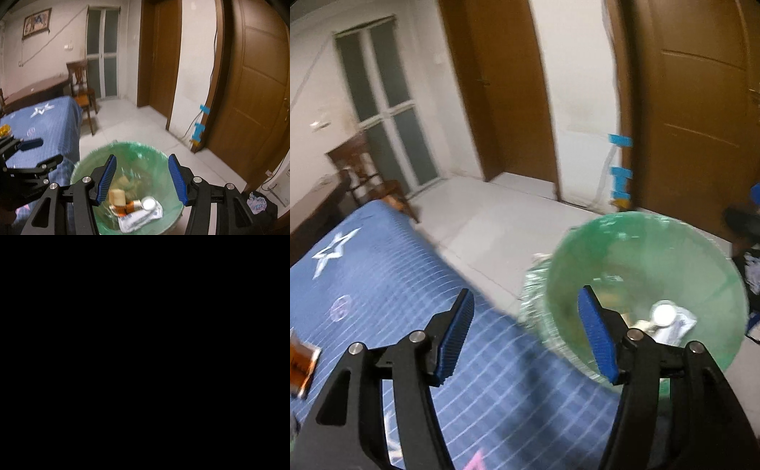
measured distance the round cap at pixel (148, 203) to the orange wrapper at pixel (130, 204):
0.05 m
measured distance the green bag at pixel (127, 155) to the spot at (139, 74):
1.90 m
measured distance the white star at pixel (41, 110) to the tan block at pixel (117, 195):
0.53 m
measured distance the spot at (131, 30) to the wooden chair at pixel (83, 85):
1.45 m
